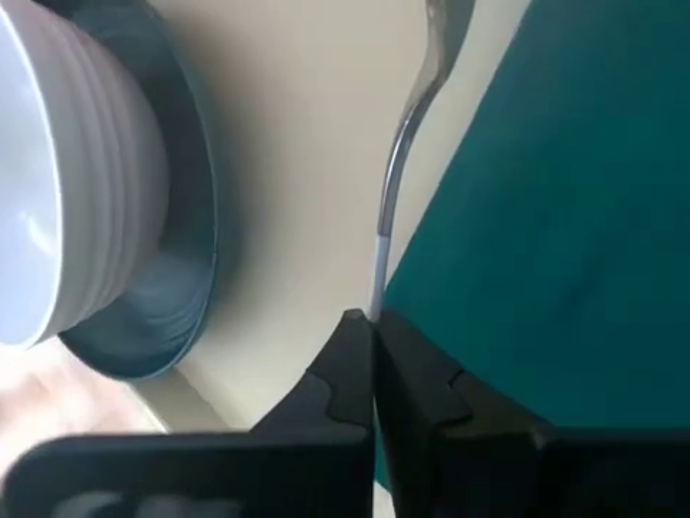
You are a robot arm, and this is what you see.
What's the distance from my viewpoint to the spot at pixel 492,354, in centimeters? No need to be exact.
Looks like 15 centimeters.
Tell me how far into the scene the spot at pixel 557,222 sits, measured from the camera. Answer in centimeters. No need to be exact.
13 centimeters, roughly.
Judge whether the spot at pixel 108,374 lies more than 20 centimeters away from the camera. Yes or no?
Yes
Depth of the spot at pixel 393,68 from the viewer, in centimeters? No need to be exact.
Somewhere near 16 centimeters.
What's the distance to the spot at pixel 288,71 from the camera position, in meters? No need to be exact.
About 0.19 meters.
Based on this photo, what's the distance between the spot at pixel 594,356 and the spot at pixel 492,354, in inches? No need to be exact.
It comes to 1 inch.
